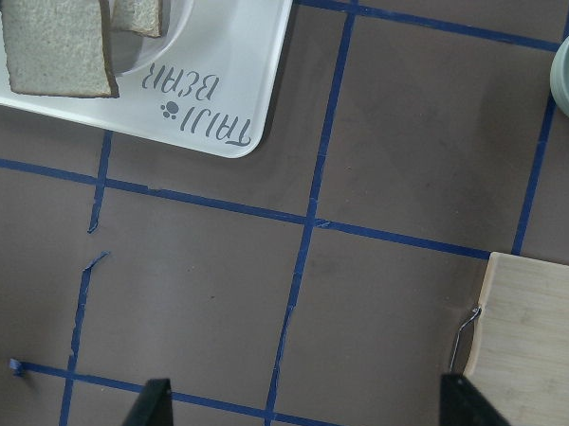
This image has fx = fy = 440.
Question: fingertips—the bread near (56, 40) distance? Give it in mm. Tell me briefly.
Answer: 388 millimeters away.

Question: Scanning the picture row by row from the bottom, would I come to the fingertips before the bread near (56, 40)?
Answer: Yes.

